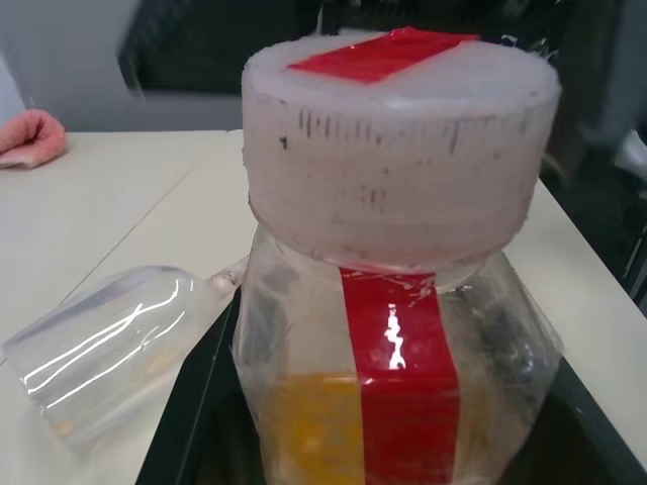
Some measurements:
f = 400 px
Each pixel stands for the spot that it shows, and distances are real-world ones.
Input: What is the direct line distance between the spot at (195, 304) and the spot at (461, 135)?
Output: ~0.172m.
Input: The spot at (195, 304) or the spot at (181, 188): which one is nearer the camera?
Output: The spot at (195, 304).
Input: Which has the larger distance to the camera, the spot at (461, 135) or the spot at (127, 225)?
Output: The spot at (127, 225).
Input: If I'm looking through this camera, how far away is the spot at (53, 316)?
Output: ~0.186m.
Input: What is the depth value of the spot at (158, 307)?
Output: ~0.195m.
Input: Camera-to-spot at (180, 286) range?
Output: ~0.202m.
